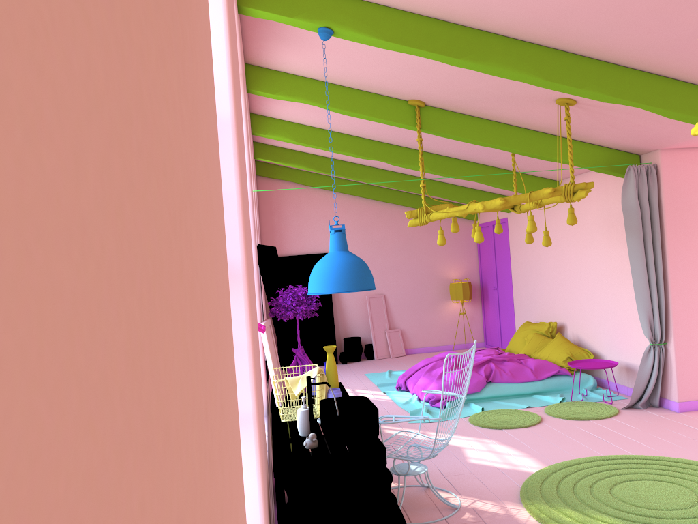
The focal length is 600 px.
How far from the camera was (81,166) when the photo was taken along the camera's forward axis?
252mm

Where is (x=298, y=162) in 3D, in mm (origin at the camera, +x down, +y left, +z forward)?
(-1816, 857, 10338)

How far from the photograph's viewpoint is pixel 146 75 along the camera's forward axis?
0.42 m

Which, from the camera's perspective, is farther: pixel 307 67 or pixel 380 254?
pixel 380 254

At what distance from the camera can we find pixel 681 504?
4.23 metres

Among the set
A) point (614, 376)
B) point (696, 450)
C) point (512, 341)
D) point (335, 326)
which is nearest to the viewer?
point (696, 450)

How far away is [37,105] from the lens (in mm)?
207

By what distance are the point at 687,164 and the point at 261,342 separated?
5.17 meters

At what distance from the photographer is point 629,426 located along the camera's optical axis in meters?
6.33

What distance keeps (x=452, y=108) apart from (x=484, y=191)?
4.32 meters

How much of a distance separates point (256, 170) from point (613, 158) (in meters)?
7.00

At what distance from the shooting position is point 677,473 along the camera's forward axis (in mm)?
4789

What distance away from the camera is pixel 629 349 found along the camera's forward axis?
7.56 metres

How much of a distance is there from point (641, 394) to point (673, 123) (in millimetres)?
3048

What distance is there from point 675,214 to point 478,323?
6264mm

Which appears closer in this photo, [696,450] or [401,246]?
[696,450]

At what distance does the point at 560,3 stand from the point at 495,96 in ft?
6.41

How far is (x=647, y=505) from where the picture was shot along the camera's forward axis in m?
4.25

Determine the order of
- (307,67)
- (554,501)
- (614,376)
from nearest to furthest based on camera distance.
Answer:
(554,501)
(307,67)
(614,376)

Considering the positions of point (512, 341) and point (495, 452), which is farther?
point (512, 341)

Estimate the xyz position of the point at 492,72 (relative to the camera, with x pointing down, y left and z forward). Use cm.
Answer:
(-155, -114, 479)

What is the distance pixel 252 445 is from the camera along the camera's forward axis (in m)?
2.39

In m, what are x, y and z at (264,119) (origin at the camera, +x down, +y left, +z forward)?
(-2.08, 1.18, 8.45)
